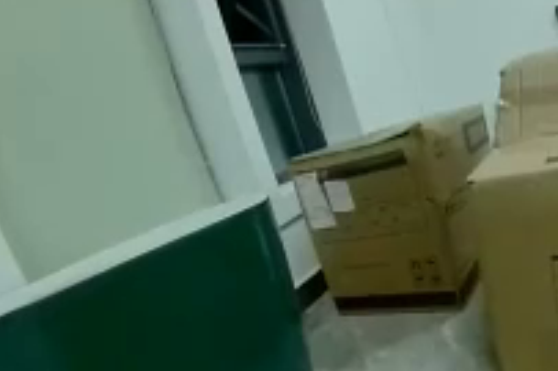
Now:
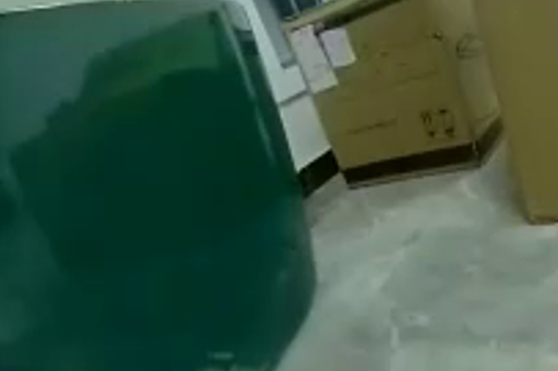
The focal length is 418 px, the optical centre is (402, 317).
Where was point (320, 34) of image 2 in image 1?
[323, 182]
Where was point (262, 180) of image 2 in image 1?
[283, 361]
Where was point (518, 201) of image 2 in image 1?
[495, 361]
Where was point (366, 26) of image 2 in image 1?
[367, 182]
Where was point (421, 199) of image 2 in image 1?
[409, 342]
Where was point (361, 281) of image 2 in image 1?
out of view
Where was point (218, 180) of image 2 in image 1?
out of view
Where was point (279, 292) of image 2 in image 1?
out of view
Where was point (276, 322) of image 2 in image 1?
out of view
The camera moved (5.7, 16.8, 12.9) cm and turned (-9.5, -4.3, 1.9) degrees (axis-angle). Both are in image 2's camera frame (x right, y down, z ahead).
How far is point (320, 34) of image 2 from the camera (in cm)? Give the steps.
Match in image 1: (323, 182)
Lens distortion: too large to triangulate
Depth by eye ~ 96.7 cm
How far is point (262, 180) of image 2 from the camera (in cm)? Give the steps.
Match in image 1: (283, 361)
Lens distortion: too large to triangulate
Depth by eye ~ 59.3 cm
